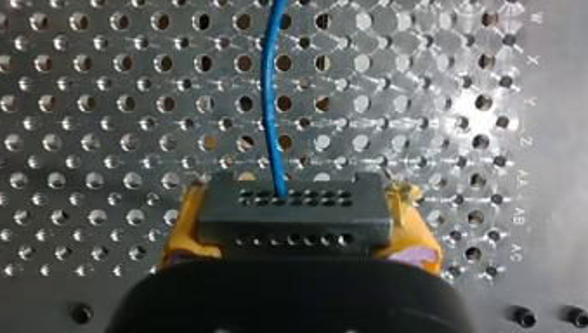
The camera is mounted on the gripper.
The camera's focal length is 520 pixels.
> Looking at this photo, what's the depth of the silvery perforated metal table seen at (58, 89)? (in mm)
approx. 276 millimeters
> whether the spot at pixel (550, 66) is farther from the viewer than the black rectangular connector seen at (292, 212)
yes
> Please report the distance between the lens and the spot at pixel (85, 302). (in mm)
approx. 306 millimeters
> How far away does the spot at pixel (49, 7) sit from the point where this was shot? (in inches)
approx. 10.6 inches
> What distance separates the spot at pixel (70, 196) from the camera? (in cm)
approx. 29.2 centimeters
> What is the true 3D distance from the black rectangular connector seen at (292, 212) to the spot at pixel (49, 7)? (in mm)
approx. 216 millimeters
